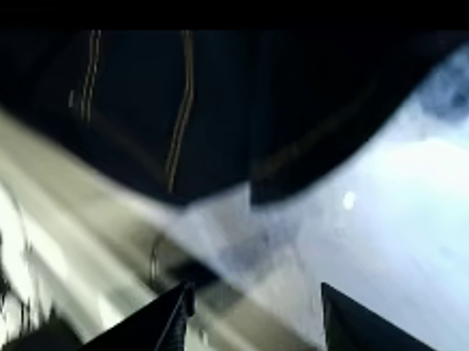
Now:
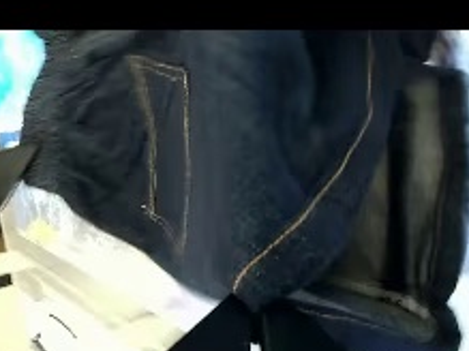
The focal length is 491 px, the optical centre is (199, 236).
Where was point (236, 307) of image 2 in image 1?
on the gripper
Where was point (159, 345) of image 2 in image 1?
[107, 220]
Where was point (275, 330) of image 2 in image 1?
on the gripper
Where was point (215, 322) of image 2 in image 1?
on the gripper
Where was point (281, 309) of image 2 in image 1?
on the gripper
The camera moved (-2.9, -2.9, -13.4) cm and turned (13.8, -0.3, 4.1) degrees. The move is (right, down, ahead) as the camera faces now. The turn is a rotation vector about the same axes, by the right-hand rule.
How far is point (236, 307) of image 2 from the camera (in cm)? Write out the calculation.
Same point in image 1: it moves with the camera, so can't triangulate
Depth by eye ≈ 13.9 cm
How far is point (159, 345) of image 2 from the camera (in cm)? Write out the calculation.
Same point in image 1: (107, 220)
Lens distortion: small
Corrected for the turn = (107, 220) rotated by (-13.8, 0.3, -4.1) degrees = (111, 346)
Disparity in x = 111 - 159 = -48 px
Pixels from centre = 111 - 199 = -88 px
Depth = (focal length · move right - pixels from centre · move ahead) / disparity = (491 · (-2.9) - (-88) · (-13.4)) / (-48) = (-1423.9 - 1179.2) / (-48) = -2603.1 / (-48) = 54.2 cm
